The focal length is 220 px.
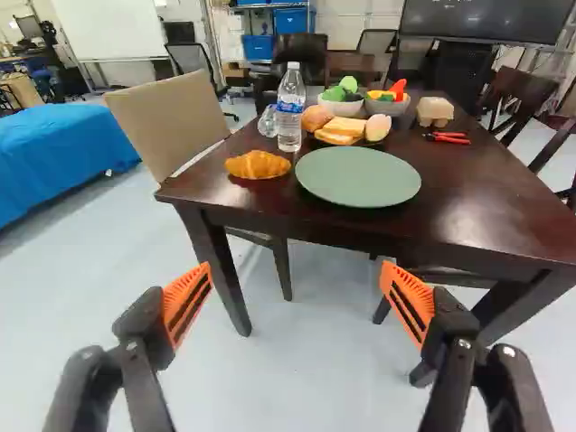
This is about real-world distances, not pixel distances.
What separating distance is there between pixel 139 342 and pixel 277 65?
343.9cm

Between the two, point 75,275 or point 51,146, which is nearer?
point 75,275

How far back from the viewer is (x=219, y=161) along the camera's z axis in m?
0.531

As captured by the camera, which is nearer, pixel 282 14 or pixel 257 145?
pixel 257 145

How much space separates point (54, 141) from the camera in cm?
141.1

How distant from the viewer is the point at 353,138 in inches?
23.75

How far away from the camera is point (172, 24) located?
137.04 inches

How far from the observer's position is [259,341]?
33.81 inches

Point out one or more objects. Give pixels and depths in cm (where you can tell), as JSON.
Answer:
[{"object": "beige-backed armchair", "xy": [171, 120], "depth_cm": 76.2}, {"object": "dark wooden table", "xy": [467, 202], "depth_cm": 38.5}, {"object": "water bottle", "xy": [290, 111]}, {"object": "croissant", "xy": [257, 164], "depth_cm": 45.3}, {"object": "round green plate", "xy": [357, 177], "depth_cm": 45.8}]

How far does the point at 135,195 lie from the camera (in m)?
1.695

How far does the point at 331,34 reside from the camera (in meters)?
3.493

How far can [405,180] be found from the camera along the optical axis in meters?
0.430

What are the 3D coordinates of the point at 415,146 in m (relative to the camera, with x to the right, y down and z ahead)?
(0.354, -0.193, 0.592)

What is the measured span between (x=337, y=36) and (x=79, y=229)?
4.205m

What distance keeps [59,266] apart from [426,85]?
409.5 centimetres

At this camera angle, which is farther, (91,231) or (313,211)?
(91,231)

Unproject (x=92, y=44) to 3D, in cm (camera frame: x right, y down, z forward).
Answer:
(-329.6, -289.3, 369.6)

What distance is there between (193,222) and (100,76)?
19.902 ft
